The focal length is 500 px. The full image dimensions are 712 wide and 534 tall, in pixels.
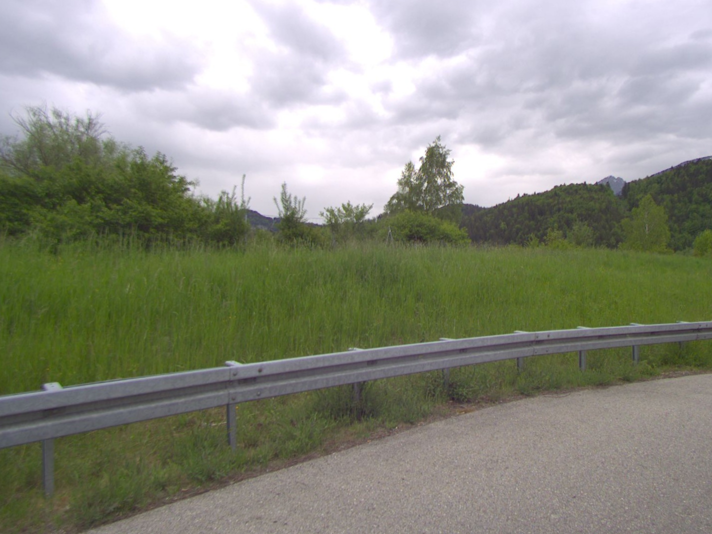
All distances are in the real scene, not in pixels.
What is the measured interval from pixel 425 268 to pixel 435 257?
249 cm

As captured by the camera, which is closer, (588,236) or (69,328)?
(69,328)

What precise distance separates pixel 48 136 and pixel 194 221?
4077 millimetres

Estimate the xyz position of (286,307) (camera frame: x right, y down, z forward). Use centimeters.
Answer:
(-111, 64, 810)

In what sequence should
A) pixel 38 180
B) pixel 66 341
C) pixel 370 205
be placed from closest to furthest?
pixel 66 341
pixel 38 180
pixel 370 205

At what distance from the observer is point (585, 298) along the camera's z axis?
1159 cm

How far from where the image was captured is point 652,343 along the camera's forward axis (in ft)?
28.6

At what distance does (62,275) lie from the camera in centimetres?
763

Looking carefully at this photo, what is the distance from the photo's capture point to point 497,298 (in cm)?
1048

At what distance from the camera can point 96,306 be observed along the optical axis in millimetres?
6550

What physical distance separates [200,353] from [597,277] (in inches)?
478

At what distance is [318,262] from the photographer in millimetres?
10361

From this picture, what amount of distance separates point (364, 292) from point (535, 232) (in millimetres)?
35568

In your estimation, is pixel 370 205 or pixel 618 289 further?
pixel 370 205

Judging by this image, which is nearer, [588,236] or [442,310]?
[442,310]

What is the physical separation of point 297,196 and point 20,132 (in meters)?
7.53

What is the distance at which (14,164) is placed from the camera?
12783mm

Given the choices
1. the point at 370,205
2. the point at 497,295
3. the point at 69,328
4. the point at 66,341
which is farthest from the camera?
the point at 370,205

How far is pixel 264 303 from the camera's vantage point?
26.5 ft

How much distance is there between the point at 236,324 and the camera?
290 inches

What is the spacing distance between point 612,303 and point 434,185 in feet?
107

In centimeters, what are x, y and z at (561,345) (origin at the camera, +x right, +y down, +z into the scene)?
(275, 101, 646)

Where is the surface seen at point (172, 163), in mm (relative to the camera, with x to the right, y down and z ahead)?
(-5691, -3113, 15860)
